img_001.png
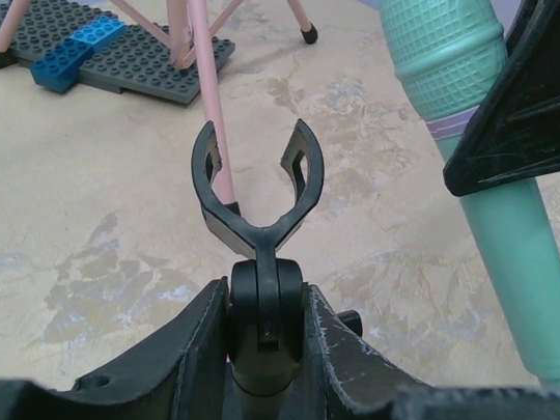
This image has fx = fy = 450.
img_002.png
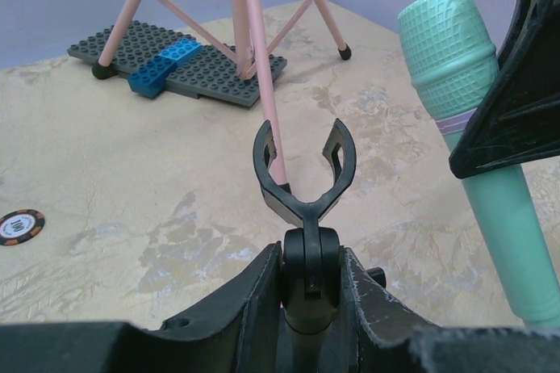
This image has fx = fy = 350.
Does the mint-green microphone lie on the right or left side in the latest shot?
Right.
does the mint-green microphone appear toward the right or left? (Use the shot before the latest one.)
Right.
